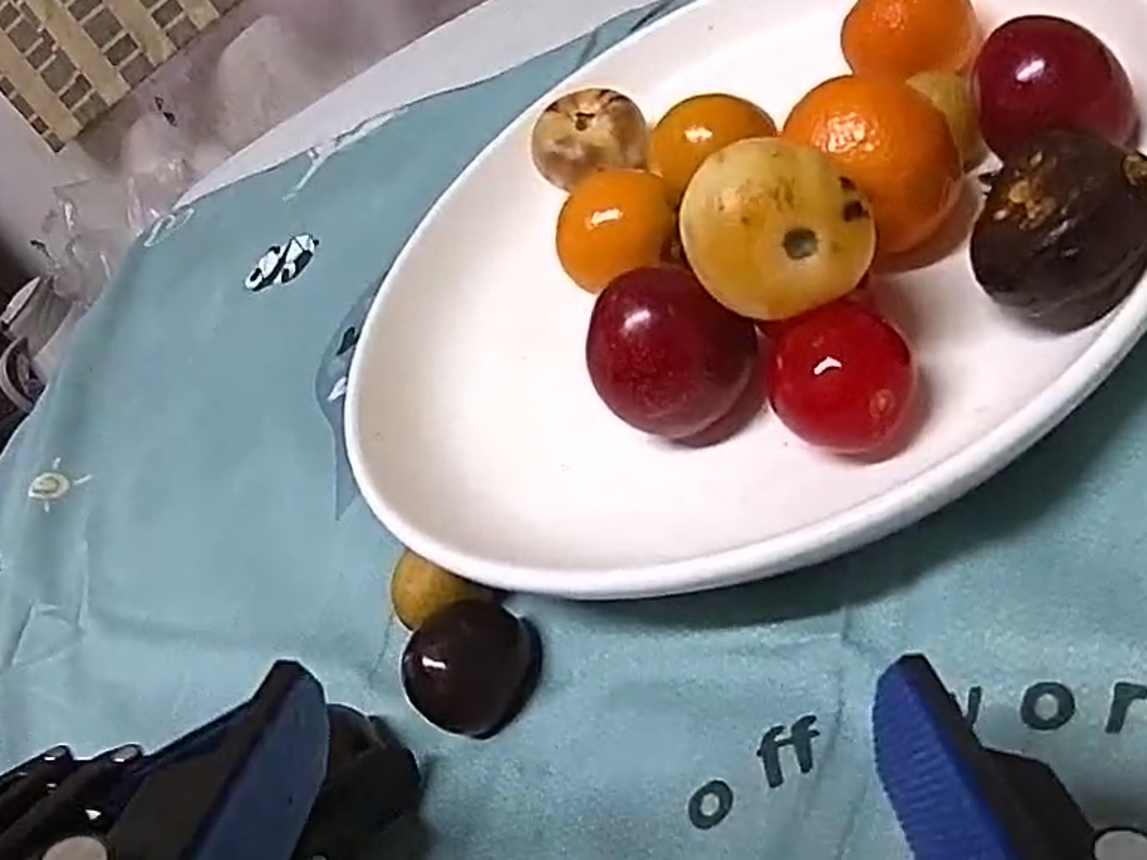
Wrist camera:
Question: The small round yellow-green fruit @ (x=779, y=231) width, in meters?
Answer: 0.036 meters

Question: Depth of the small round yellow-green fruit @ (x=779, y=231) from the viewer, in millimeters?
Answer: 169 millimeters

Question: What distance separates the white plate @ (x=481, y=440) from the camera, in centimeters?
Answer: 26.3 centimeters

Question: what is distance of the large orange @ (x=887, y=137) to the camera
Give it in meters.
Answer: 0.194 meters

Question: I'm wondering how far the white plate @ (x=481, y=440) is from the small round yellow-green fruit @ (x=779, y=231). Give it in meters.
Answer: 0.123 meters

